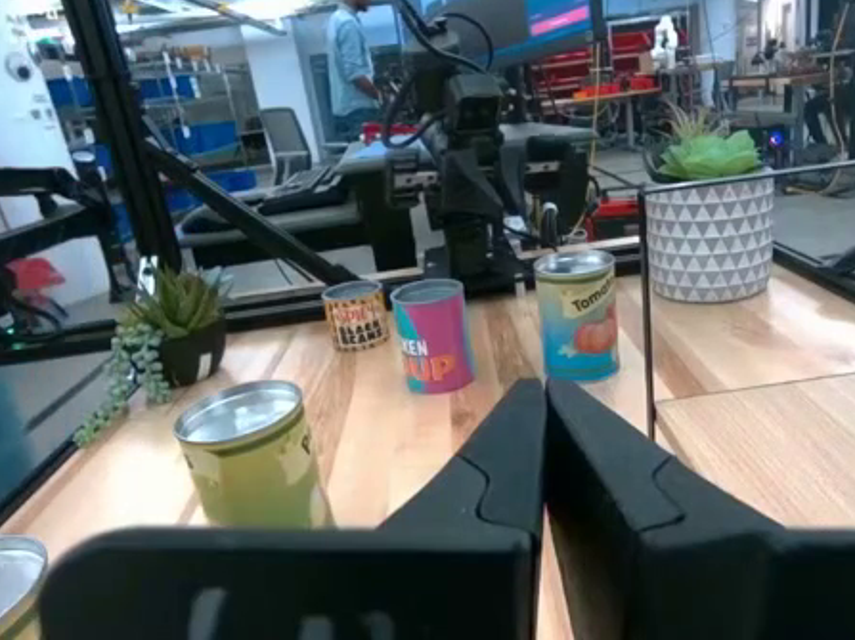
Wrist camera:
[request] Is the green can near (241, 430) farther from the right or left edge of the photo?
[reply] right
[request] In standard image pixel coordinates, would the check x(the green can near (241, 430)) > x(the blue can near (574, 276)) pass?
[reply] no
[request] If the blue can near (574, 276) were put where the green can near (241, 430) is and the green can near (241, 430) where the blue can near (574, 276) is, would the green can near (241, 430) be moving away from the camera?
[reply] yes
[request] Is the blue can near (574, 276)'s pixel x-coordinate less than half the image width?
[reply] no
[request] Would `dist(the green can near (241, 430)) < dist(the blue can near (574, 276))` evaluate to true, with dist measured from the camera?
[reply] yes
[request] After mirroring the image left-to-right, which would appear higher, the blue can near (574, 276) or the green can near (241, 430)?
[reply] the blue can
